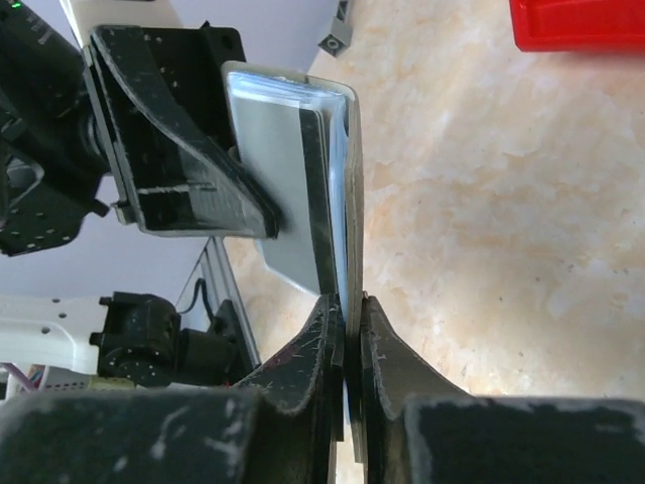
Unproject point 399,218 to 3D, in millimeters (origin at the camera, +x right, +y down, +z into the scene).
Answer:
(66, -20, 363)

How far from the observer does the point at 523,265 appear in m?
0.247

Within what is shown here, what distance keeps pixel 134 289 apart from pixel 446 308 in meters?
0.661

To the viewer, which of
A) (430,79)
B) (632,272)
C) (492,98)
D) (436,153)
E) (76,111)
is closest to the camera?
(632,272)

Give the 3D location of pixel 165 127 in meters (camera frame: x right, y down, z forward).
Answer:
(-0.070, -0.052, 0.204)

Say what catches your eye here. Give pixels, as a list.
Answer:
- card holder (351, 171)

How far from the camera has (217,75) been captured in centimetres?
24.0

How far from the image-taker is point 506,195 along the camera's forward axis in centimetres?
27.4

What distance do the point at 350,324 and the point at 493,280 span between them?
0.593 feet

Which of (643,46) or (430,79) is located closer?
(643,46)

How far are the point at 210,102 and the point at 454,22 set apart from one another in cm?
25.8

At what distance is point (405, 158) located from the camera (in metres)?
0.382

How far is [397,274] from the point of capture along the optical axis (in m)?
0.342

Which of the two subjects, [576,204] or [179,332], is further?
[179,332]

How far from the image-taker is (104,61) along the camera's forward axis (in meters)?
0.211

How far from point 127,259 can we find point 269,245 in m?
0.631

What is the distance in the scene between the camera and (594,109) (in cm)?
23.9

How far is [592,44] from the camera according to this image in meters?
0.221
